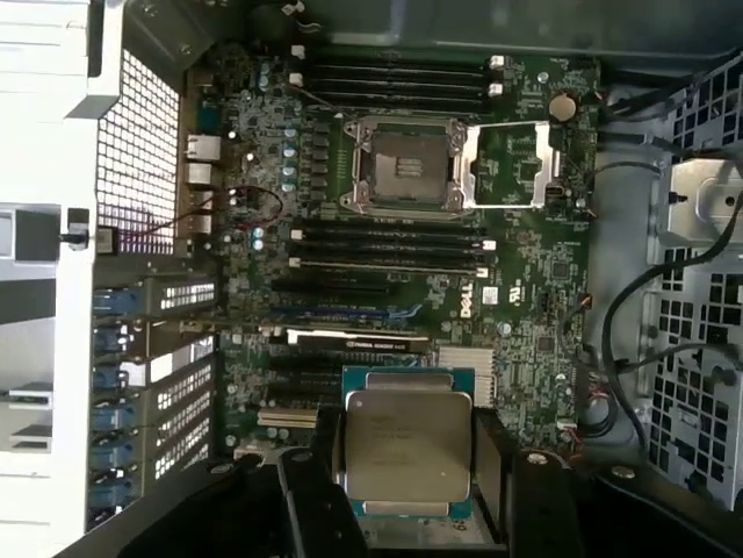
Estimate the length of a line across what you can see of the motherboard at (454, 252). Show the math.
Physical size ≈ 29.4 cm
Edges: (211, 247), (587, 255)
Apparent size = √((587 − 211)² + (255 − 247)²) = 376 px
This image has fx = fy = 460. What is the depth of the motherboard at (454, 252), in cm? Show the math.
Depth = focal length × physical size / apparent size = 460 × 29.4 / 376 = 36.0 cm
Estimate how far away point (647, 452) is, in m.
0.37
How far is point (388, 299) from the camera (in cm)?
35.9
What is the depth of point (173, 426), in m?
0.29
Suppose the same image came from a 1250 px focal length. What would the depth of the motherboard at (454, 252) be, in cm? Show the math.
Depth = focal length × physical size / apparent size = 1250 × 29.4 / 376 = 97.7 cm
